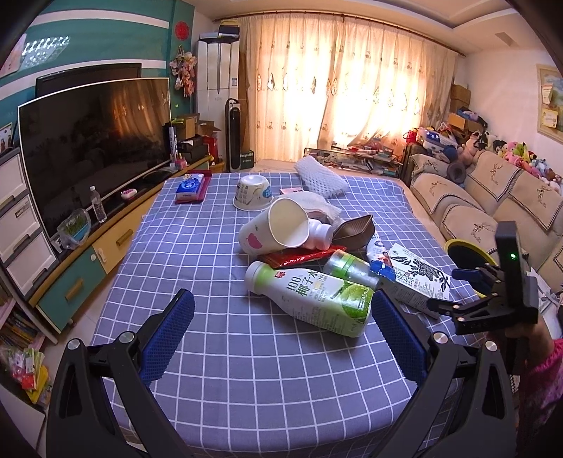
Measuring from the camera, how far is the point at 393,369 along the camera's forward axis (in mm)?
181

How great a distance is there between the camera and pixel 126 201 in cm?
120.8

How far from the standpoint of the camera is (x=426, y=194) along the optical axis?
162.8cm

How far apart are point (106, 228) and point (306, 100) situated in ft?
8.649

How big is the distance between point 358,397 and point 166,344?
19.3 cm

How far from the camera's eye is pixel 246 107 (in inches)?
101.73

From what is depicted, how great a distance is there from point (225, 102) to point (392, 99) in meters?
2.132

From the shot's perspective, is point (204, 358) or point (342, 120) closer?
point (204, 358)

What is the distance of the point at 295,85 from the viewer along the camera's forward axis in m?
2.352

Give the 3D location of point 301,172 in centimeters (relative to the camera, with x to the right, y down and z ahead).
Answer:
(5.5, -15.5, 54.4)

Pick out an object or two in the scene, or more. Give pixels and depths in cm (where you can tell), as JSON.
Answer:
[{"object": "tissue pack", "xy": [190, 188], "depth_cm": 46.2}, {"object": "flat printed box", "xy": [418, 278], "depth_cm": 25.7}, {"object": "desk", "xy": [246, 387], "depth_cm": 17.1}, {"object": "white foam net", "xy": [320, 176]}, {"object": "coconut water bottle", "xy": [309, 299]}, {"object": "tipped paper cup", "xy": [278, 229], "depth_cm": 27.1}]

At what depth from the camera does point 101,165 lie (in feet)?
3.580

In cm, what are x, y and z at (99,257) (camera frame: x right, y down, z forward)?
(-108.4, 14.8, 96.6)

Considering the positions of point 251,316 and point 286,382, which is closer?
point 286,382

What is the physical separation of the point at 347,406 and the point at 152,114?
213.0cm

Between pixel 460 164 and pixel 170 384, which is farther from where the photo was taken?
pixel 460 164

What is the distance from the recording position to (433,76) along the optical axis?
5.775ft

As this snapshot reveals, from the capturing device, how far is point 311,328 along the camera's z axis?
23.3 cm
